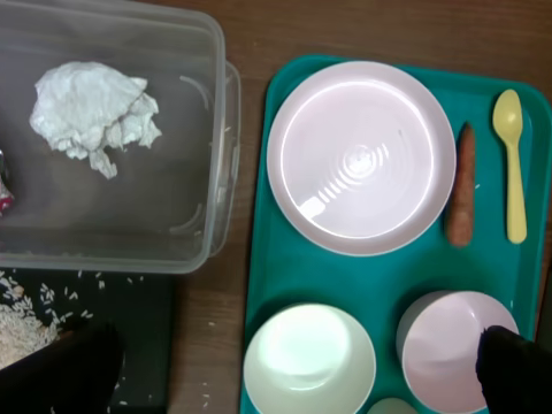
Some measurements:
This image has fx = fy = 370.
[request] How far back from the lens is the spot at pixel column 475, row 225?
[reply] 38.3 cm.
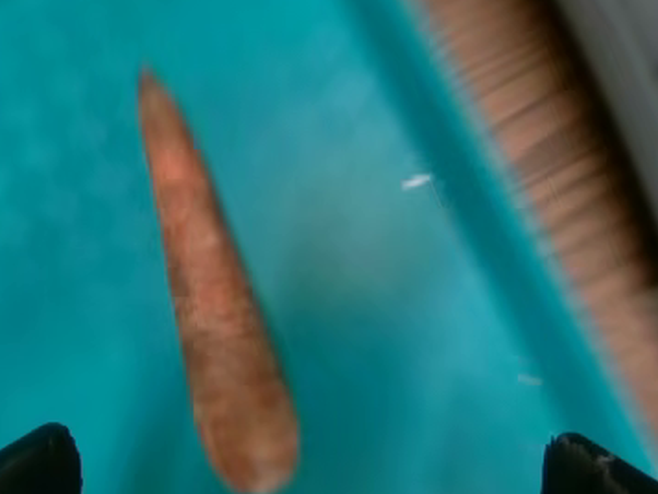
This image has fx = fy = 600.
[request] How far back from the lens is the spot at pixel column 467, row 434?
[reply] 17.6 cm.
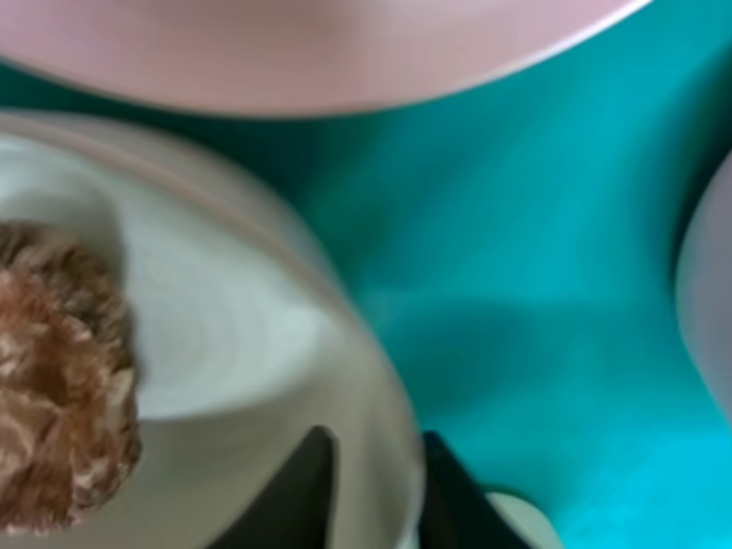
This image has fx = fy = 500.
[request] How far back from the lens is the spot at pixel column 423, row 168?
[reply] 10.2 cm.
